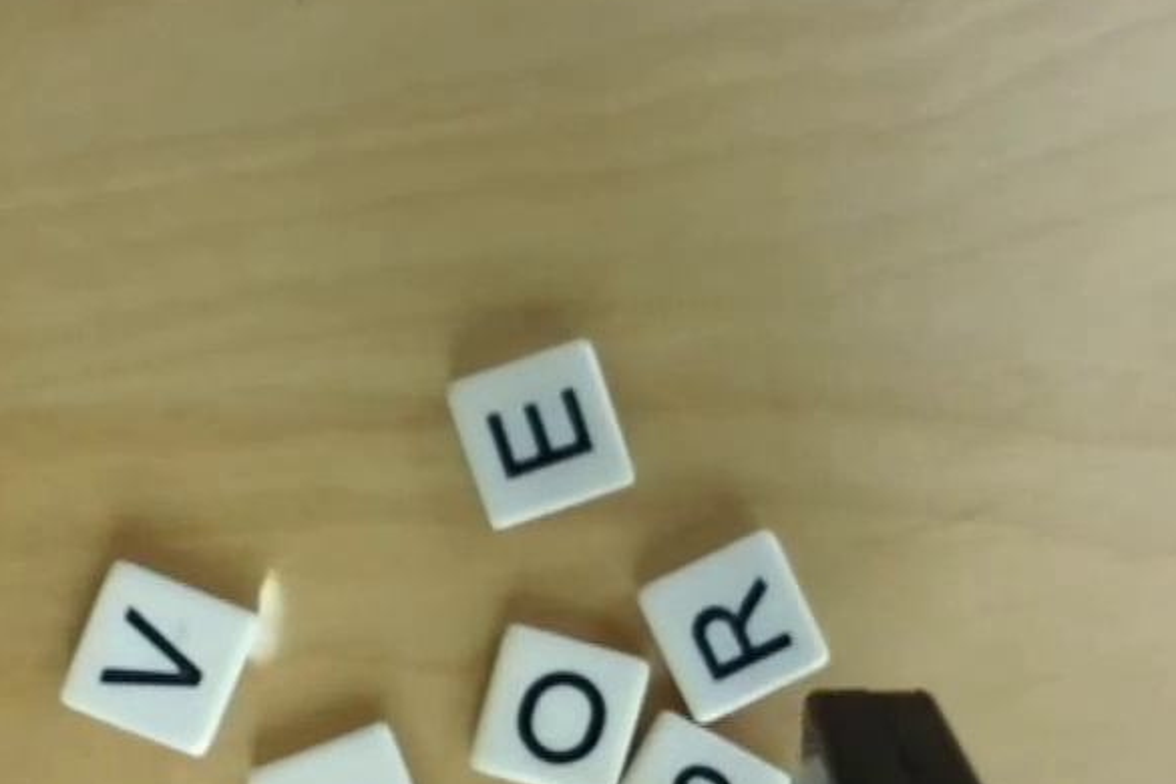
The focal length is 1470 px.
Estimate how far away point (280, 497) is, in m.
0.180
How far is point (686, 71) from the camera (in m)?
0.180
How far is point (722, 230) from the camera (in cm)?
18.2
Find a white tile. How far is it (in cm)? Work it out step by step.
Location: (537, 427)
Opposite edges: (515, 359), (564, 508)
Size in the image = √((564 − 515)² + (508 − 359)²) = 157 px
Physical size ≈ 1.9 cm
Depth = focal length × physical size / size in the image = 1470 × 1.9 / 157 = 17.8 cm
